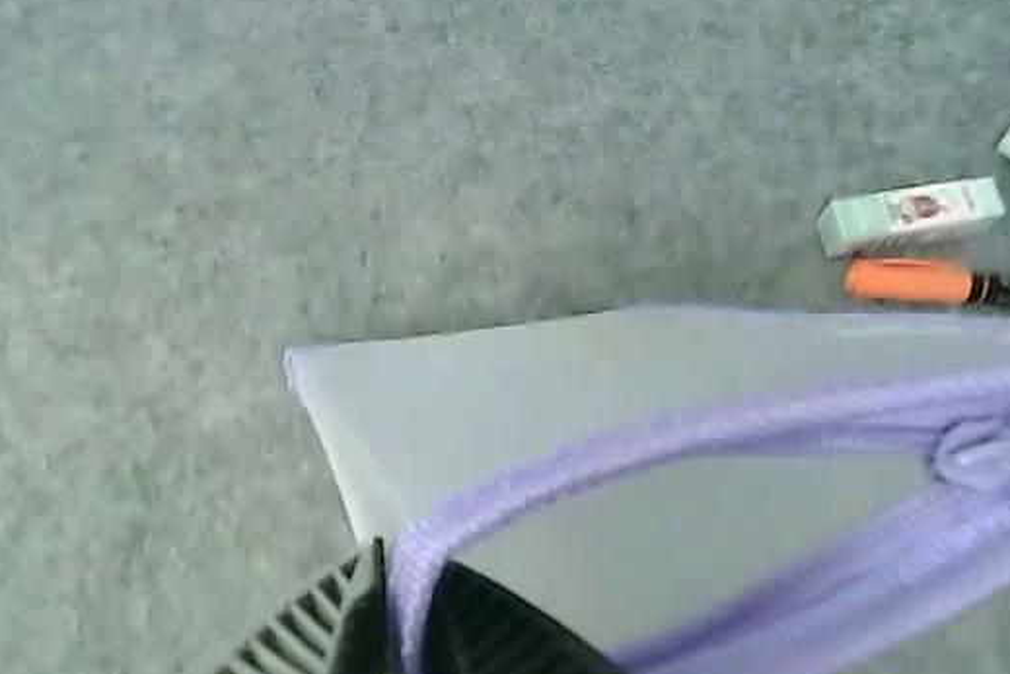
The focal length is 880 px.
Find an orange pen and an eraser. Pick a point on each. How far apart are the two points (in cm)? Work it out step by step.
Orange pen: at (876, 277), depth: about 31.4 cm
Eraser: at (933, 213), depth: about 31.4 cm
Offset in the image plane: about 3.0 cm
Depth offset = 31.4 - 31.4 = 0.0 cm
Total distance = sqrt(offset in the image plane^2 + depth offset^2) = sqrt(3.0^2 + 0.0^2) = 3.0 cm
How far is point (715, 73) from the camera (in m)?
0.348
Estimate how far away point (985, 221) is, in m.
0.319
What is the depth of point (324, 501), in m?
0.305
